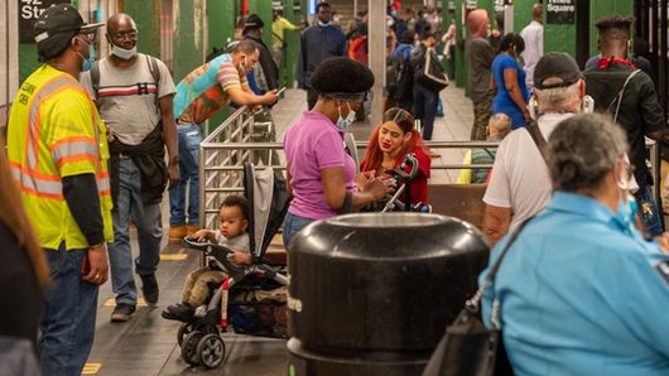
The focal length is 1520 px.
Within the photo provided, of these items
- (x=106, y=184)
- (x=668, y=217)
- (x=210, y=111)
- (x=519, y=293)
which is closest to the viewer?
(x=519, y=293)

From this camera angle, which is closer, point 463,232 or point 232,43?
point 463,232

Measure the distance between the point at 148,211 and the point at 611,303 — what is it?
614cm

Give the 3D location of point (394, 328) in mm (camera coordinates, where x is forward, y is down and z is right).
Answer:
(4441, 410, 175)

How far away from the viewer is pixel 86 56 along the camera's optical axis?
19.7 feet

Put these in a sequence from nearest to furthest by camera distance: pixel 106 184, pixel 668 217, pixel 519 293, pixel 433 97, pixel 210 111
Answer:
pixel 519 293 → pixel 106 184 → pixel 210 111 → pixel 668 217 → pixel 433 97

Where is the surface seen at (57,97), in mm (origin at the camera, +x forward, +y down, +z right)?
(5764, -341, -1045)

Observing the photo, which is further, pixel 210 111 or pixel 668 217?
pixel 668 217

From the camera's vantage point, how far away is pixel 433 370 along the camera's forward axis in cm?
367

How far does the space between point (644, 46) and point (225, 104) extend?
4.95 m

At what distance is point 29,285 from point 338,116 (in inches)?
138

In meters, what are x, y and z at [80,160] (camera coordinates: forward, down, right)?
(5.74, -0.10, -0.95)

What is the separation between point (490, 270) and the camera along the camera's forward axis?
3685 mm

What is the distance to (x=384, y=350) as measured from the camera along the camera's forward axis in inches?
176

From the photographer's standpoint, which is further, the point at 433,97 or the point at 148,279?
the point at 433,97

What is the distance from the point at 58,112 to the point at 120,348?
120 inches

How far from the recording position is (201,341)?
796 cm

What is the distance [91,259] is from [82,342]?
1.33 feet

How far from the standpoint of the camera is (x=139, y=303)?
9.81m

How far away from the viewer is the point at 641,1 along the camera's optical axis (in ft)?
80.9

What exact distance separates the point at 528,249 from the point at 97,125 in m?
2.76

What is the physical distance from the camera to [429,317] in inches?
176

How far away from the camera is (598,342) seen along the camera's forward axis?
338 centimetres
